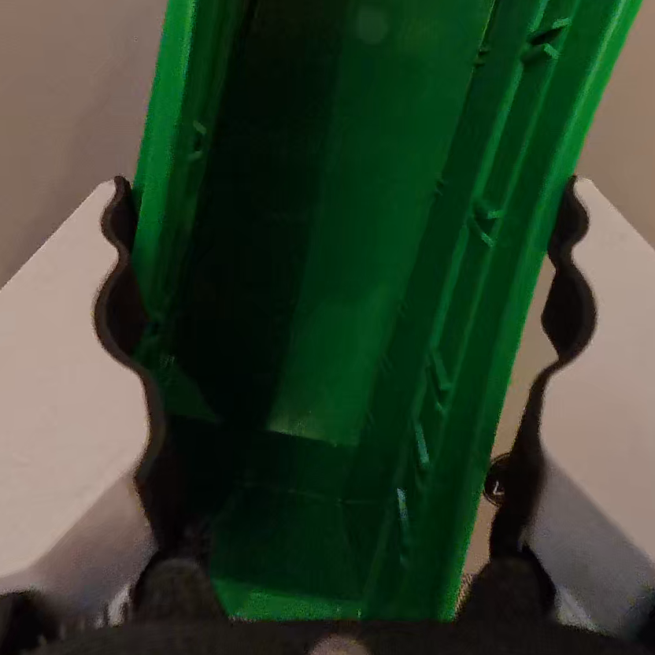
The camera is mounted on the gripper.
i need the depth for the spot at (241, 362)
Answer: About 23.6 cm.
What's the depth of the spot at (469, 135) in this frame?
Answer: About 19.1 cm.
Find the depth of the spot at (531, 234).
Answer: About 13.4 cm.
Which has the larger depth value, the spot at (92, 249) or the spot at (387, 123)?
Answer: The spot at (387, 123).
Distance between the spot at (531, 234) and the spot at (469, 135) please
Answer: About 7.0 cm.
